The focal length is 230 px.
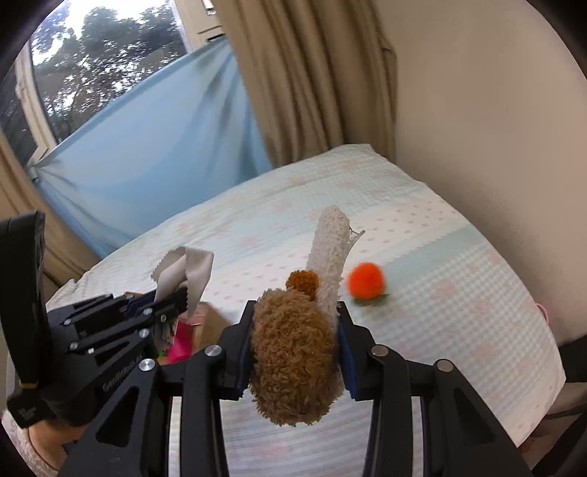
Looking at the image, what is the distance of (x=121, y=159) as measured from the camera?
0.732 metres

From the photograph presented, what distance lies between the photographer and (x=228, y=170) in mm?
981

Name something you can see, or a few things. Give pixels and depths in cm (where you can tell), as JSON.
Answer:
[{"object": "beige wall", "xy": [477, 110]}, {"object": "brown plush toy", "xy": [294, 352], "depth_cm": 8.3}, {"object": "blue sheet", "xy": [147, 128], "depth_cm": 70.7}, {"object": "bed", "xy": [459, 294], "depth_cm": 34.3}, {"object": "white fuzzy cloth", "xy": [328, 250], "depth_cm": 11.9}]

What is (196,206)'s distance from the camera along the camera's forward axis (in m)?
0.790

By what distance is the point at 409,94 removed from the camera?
590mm

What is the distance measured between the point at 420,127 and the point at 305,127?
439mm

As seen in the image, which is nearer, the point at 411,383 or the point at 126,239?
the point at 411,383

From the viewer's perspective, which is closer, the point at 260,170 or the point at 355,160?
the point at 355,160

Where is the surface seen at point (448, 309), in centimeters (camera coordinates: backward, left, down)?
(-32.8, -28.0, 11.4)

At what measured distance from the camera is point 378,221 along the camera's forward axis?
1.790ft

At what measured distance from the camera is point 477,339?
10.59 inches

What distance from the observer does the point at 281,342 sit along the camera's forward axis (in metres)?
0.085

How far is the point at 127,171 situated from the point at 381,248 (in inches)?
42.17

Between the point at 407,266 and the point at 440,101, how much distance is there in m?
0.536

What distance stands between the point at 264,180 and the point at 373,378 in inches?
29.77

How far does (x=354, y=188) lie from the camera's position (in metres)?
0.656

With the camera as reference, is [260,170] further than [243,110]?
Yes

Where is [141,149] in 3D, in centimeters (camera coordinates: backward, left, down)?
(-75.2, 67.4, -42.7)
